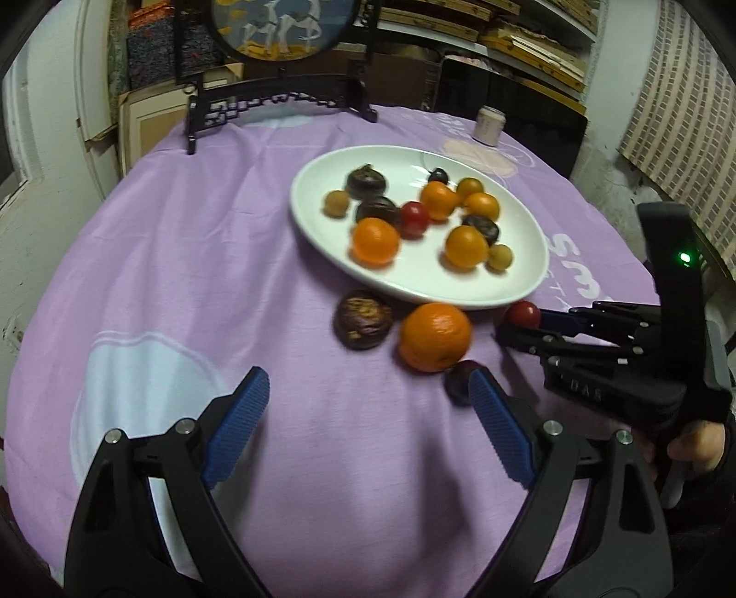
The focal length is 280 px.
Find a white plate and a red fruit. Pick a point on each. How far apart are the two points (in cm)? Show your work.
White plate: at (415, 277), depth: about 22.2 cm
Red fruit: at (415, 216), depth: about 23.4 cm
Offset in the image plane: about 5.2 cm
Depth offset = 23.4 - 22.2 = 1.2 cm
Distance = sqrt(offset in the image plane^2 + depth offset^2) = sqrt(5.2^2 + 1.2^2) = 5.3 cm
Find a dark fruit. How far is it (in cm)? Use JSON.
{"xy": [484, 225], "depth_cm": 24.8}
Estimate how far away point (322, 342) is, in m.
0.179
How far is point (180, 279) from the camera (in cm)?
19.0
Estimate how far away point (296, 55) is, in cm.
38.4
